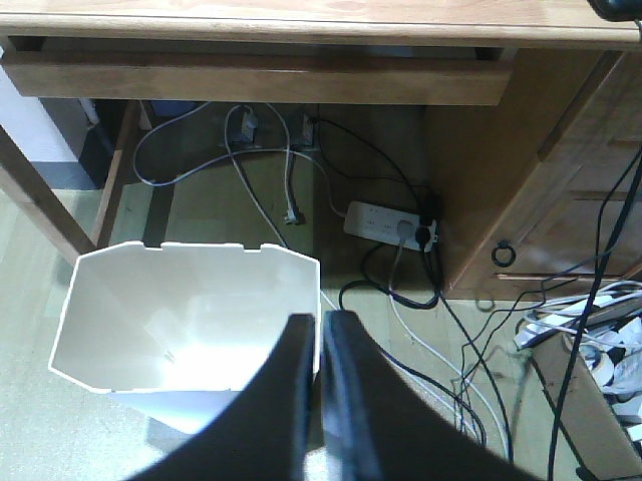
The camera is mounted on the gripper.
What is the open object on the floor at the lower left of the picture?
A white bin
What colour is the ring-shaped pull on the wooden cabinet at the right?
Black
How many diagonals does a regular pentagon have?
A regular pentagon has five diagonals.
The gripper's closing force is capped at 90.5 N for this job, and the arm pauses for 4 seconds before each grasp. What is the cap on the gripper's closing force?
The gripper's closing force is capped at 90.5 N.
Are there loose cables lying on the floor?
Yes, there are.
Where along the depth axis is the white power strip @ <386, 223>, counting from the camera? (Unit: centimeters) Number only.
121.8
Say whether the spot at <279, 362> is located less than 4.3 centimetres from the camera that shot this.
no
